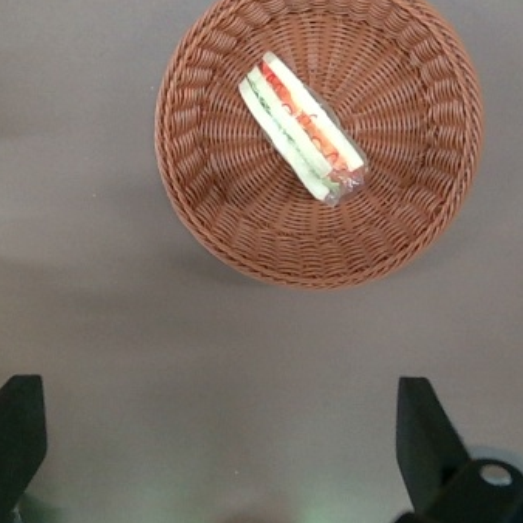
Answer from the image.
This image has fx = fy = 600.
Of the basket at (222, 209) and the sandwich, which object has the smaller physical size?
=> The sandwich
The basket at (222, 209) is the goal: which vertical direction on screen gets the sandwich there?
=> Down
